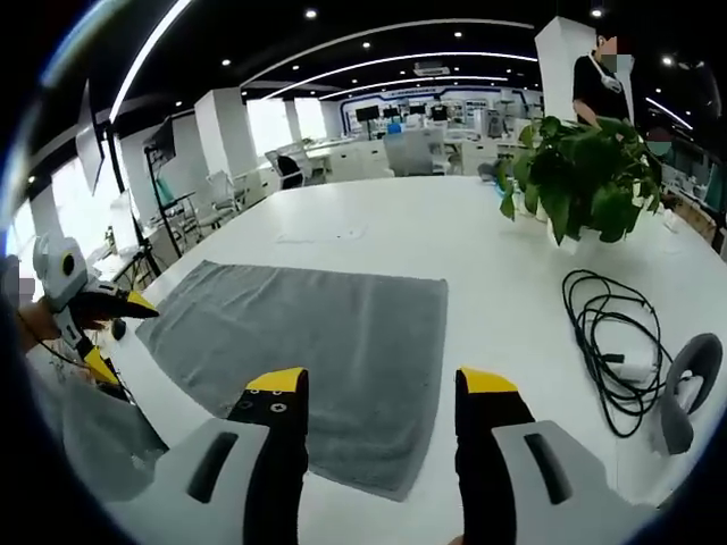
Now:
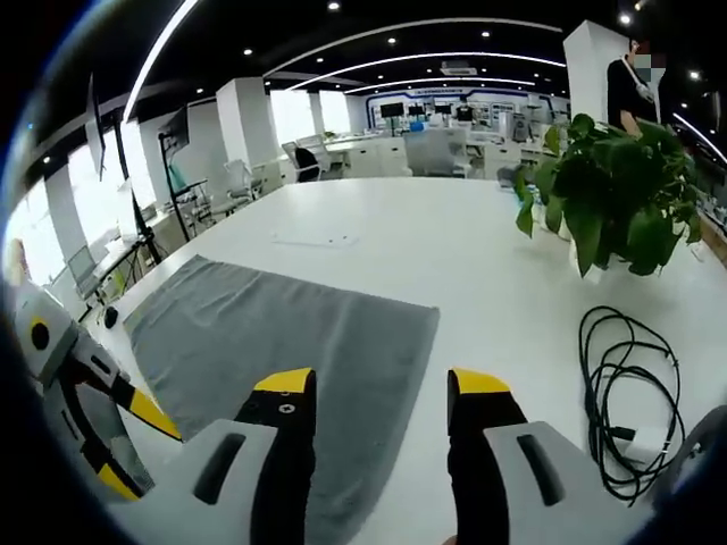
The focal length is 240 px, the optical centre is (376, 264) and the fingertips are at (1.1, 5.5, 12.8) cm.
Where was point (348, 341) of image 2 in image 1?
[375, 316]
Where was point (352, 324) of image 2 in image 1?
[376, 301]
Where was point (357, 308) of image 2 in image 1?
[377, 288]
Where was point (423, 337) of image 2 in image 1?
[438, 305]
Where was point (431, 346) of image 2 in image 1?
[446, 310]
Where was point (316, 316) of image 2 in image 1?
[343, 297]
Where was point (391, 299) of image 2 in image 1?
[404, 277]
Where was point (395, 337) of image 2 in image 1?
[416, 307]
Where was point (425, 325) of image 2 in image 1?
[438, 296]
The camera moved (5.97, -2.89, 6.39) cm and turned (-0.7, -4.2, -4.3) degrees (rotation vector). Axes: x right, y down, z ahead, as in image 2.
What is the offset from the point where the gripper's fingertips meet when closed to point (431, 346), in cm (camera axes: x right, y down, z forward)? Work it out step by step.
Match in image 1: (446, 310)
Lens distortion: too large to triangulate
Depth by eye ≈ 27.6 cm
Right of the camera ≈ 6.7 cm
Down from the camera ≈ 10.1 cm
From the fingertips = (right, down, depth) - fingertips = (6.7, 10.1, 27.6) - (1.1, 5.5, 12.8) = (5.6, 4.6, 14.8) cm
If I closed now, would that point be between the fingertips? no
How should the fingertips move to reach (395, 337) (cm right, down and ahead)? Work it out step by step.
Match in image 1: (416, 307)
Lens distortion: small
Corrected for the turn = (416, 307) rotated by (0.7, 4.2, 4.3) degrees = (431, 308)
Disparity in x = 431 - 395 = 36 px
Pixels from centre = 431 - 376 = 55 px
Depth = (focal length · move right - pixels from centre · move ahead) / disparity = (240 · 5.97 - 55 · 6.39) / 36 = (1432.8 - 351.45) / 36 = 1081.35 / 36 = 30.0 cm
Right of the camera ≈ 2.6 cm
Down from the camera ≈ 9.6 cm
From the fingertips = (right, down, depth) - fingertips = (2.6, 9.6, 30.0) - (1.1, 5.5, 12.8) = (1.5, 4.1, 17.2) cm
If I closed now, would that point be between the fingertips? no
